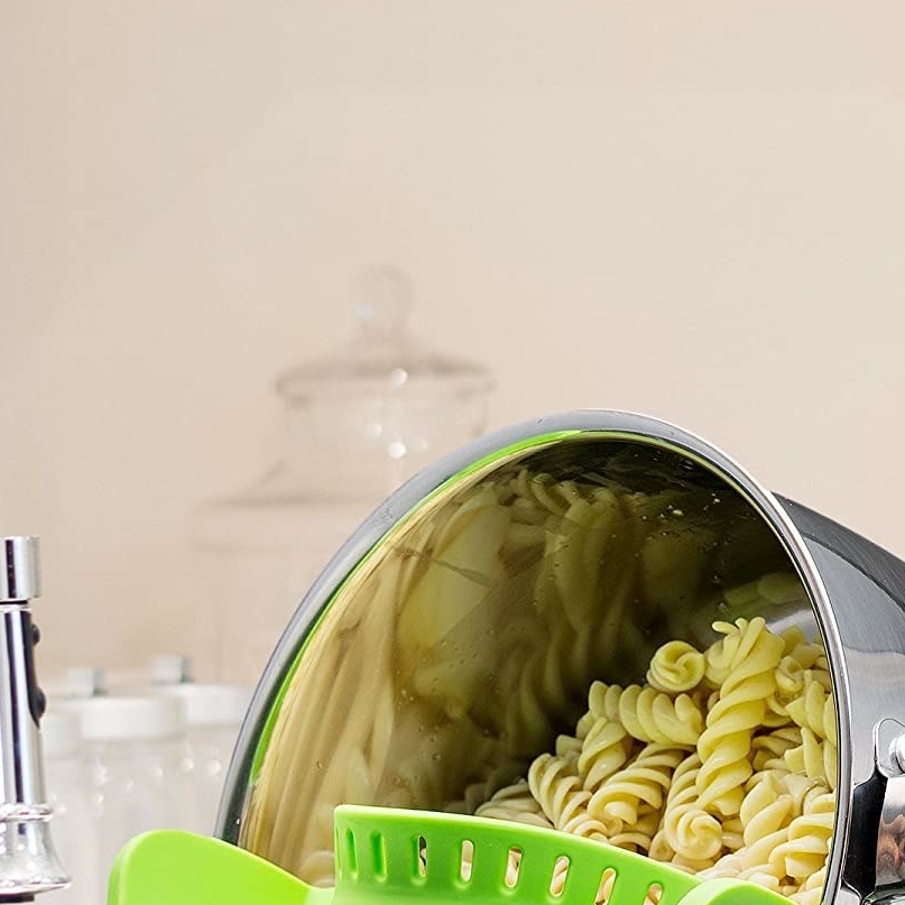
The glass jar lid seen at x=384, y=351 appears at a camera distance of 1.55 metres.
Of pixel x=292, y=306 and pixel x=192, y=731, nearest the camera position is pixel x=192, y=731.
Measured point to point, pixel x=600, y=299 and the glass jar lid seen at x=384, y=351 are 0.10 metres apart.
From the viewpoint of this photo, pixel x=182, y=256 is 1.62 metres away.
In this image, the depth of pixel x=600, y=299 is roughly 1.50 metres.
